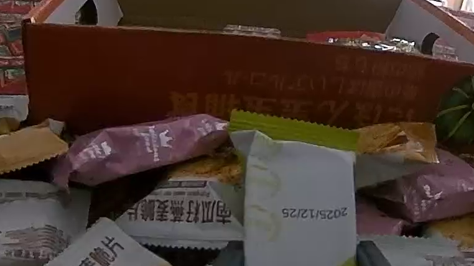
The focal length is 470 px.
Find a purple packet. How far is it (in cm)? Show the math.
Pixel: (107, 154)
Edges: (132, 125), (145, 170)
Apparent size = √((145 - 132)² + (170 - 125)²) = 47 px
True size ≈ 2.0 cm
Depth = focal length × true size / apparent size = 470 × 2.0 / 47 = 20.0 cm
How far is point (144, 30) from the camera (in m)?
0.233
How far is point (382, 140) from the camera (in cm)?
21.1
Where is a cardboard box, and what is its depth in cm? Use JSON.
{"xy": [149, 53], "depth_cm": 24.1}
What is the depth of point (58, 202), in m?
0.188
